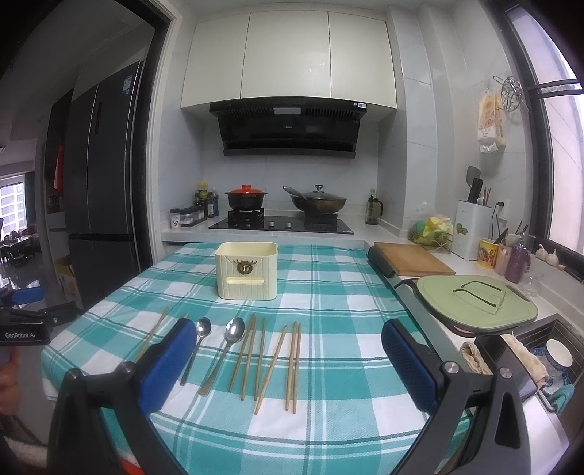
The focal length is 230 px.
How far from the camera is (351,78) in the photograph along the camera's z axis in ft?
2.995

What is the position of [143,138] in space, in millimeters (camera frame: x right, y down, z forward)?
(-704, -560, 825)

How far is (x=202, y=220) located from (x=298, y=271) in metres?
0.829

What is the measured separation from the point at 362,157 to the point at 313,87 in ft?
2.035

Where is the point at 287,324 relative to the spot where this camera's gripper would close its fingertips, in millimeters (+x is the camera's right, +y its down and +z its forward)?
(-2, 121, 347)

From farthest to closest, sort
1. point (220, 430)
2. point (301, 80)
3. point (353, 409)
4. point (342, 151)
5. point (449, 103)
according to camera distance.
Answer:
1. point (342, 151)
2. point (301, 80)
3. point (449, 103)
4. point (353, 409)
5. point (220, 430)

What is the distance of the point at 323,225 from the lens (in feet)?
3.938

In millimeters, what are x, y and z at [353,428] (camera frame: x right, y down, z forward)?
(88, 237, 225)

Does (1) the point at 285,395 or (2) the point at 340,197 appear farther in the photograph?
(2) the point at 340,197

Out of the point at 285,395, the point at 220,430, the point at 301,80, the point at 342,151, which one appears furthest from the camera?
the point at 342,151

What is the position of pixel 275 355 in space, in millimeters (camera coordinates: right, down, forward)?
(-22, 185, 377)

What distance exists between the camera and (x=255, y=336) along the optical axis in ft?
1.415

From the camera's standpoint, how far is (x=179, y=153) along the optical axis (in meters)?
1.117

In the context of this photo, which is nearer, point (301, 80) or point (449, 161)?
point (449, 161)

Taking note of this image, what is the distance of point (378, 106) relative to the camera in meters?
0.979

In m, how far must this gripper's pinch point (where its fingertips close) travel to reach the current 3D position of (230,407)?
0.242

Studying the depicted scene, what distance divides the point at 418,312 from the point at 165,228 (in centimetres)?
117.9

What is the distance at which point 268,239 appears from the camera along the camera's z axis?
100.9 cm

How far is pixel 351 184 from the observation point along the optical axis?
1450 mm

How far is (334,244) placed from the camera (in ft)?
3.288

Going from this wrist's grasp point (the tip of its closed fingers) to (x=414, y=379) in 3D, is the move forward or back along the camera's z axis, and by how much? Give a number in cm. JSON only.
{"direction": "back", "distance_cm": 5.6}

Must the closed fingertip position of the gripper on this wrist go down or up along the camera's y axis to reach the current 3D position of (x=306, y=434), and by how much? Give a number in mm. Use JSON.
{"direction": "down", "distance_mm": 200}

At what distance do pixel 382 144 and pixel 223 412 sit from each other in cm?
154.3

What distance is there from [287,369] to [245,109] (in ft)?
4.038

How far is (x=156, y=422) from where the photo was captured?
0.203m

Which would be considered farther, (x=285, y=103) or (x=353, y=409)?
(x=285, y=103)

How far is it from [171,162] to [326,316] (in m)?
1.123
